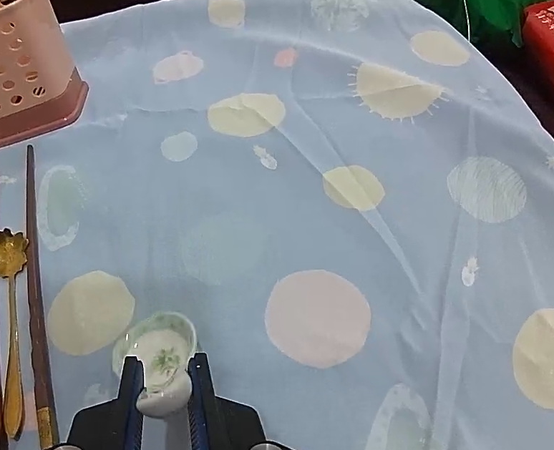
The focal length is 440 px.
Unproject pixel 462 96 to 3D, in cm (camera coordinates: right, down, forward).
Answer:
(13.2, -8.8, 28.0)

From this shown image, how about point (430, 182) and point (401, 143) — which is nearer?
point (430, 182)

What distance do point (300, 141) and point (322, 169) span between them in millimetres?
28

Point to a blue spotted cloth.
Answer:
[378,224]

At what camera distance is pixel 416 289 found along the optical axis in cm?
19.8

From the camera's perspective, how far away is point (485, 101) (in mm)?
281

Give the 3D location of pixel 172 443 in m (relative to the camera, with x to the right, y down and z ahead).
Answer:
(-0.038, 0.086, 0.157)

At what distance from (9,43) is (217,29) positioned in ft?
0.589

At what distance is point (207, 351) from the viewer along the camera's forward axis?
0.599 feet

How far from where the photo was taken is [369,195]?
0.776 ft

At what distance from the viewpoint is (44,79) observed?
0.275 meters

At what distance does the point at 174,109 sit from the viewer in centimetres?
29.8

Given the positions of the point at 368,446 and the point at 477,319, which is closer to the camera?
the point at 368,446

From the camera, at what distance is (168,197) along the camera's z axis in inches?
9.62

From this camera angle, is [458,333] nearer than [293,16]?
Yes

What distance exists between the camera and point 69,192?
252mm

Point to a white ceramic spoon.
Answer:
(159, 348)

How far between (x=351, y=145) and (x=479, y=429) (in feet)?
0.561

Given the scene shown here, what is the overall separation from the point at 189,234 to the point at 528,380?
0.181 metres
